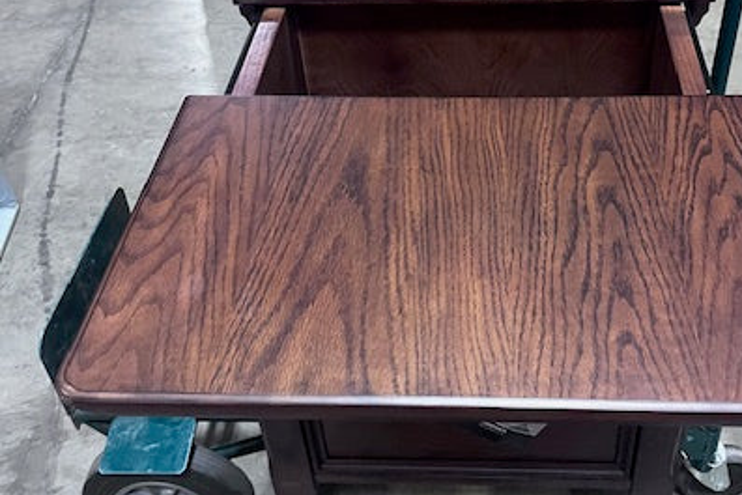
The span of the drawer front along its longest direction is 0.53 meters.
